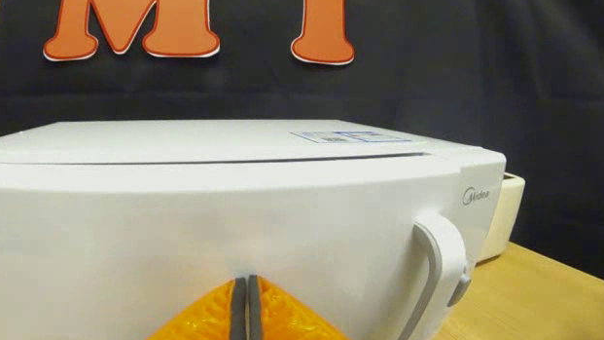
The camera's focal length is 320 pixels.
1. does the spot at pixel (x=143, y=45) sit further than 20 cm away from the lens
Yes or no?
yes
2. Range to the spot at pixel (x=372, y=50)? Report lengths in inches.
27.5 in
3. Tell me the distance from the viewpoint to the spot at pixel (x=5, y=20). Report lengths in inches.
14.0 in
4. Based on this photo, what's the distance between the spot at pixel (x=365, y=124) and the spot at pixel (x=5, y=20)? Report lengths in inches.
34.8 in
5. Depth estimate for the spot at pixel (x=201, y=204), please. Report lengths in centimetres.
12.0 cm
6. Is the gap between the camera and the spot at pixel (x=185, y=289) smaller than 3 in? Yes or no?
no
